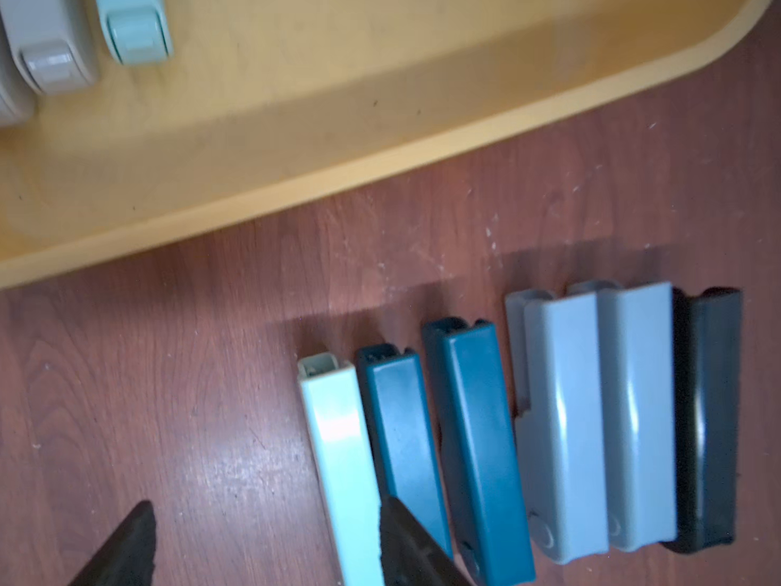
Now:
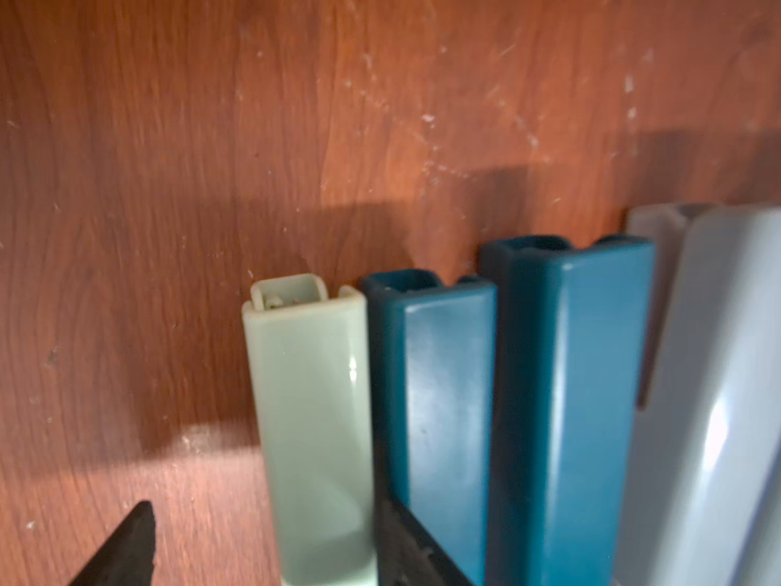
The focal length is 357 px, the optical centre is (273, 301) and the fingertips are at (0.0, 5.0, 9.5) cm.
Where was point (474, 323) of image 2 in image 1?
[410, 374]
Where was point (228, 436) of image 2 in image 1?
[291, 450]
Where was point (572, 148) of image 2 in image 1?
[464, 268]
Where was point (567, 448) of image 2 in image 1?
[476, 444]
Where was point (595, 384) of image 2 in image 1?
[482, 402]
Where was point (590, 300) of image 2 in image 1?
[468, 358]
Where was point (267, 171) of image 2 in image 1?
[300, 302]
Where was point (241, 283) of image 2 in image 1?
[291, 361]
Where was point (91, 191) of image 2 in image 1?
[213, 323]
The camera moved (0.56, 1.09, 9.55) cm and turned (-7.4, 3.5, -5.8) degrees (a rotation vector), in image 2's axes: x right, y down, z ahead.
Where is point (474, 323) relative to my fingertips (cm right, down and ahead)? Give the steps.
Same point in image 1: (410, 374)
Lens distortion: small
Corrected for the turn = (410, 374) rotated by (7.4, -3.5, 5.8) degrees = (378, 338)
Parallax in x = 378 - 474 = -96 px
Pixels from centre = 378 - 273 = 105 px
Depth = (focal length · move right - pixels from centre · move ahead) / parallax = (357 · 0.56 - 105 · 9.55) / (-96) = (199.92 - 1002.75) / (-96) = -802.83 / (-96) = 8.4 cm
Right of the camera = (x - centre x) · depth / focal length = (474 - 273) · 8.4 / 357 = 4.7 cm
Down from the camera = (y - centre y) · depth / focal length = (323 - 301) · 8.4 / 357 = 0.5 cm
From the fingertips = (right, down, depth) - fingertips = (4.7, 0.5, 8.4) - (0.0, 5.0, 9.5) = (4.7, -4.5, -1.1) cm
Is that point where the fingertips would close? no
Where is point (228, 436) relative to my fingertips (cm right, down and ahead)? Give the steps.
Same point in image 1: (291, 450)
Lens distortion: small, but non-square pixels can throw off triangulation
Depth ≈ 12.0 cm
Right of the camera ≈ -1.5 cm
Down from the camera ≈ 4.3 cm
From the fingertips = (right, down, depth) - fingertips = (-1.5, 4.3, 12.0) - (0.0, 5.0, 9.5) = (-1.5, -0.7, 2.5) cm
Is that point where the fingertips would close? no
